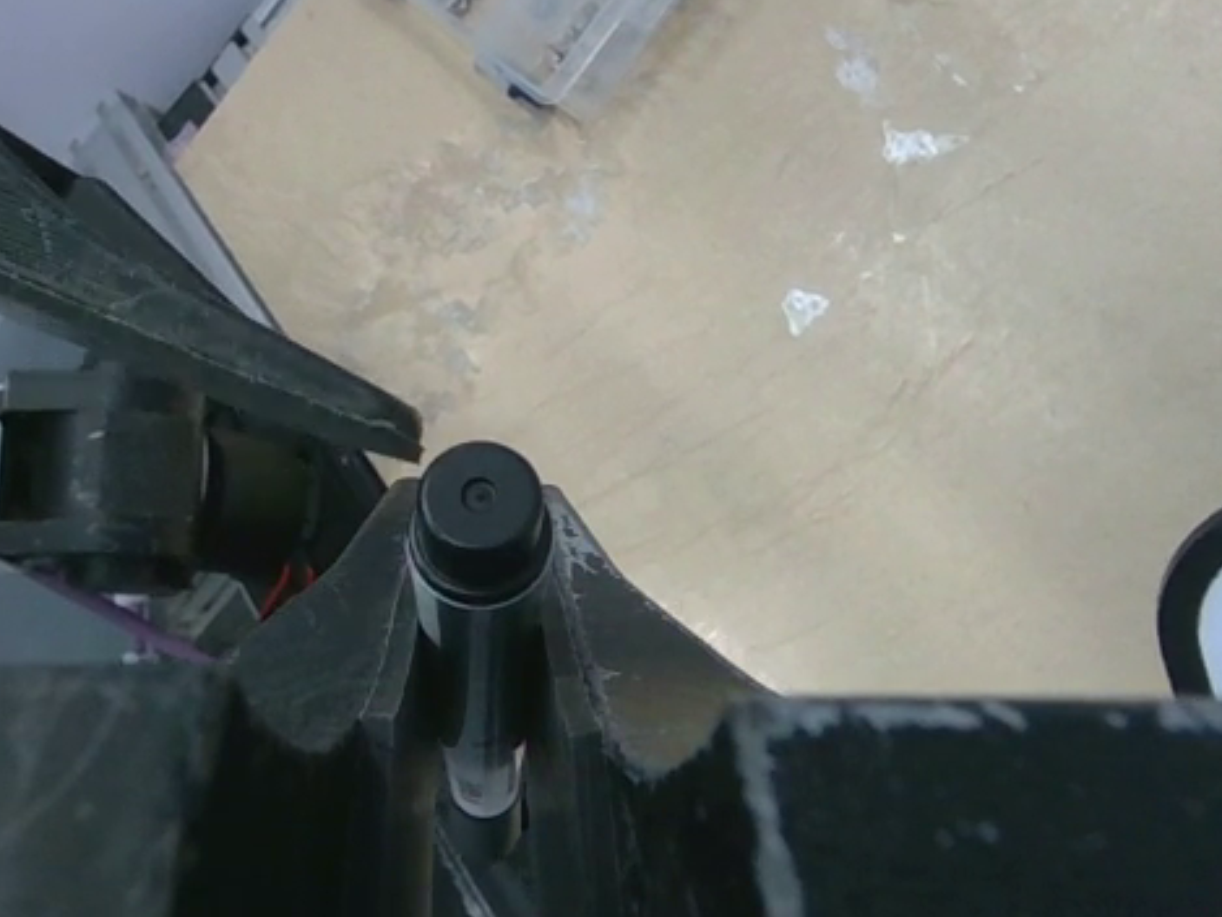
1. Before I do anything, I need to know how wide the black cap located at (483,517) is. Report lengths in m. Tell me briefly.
roughly 0.012 meters
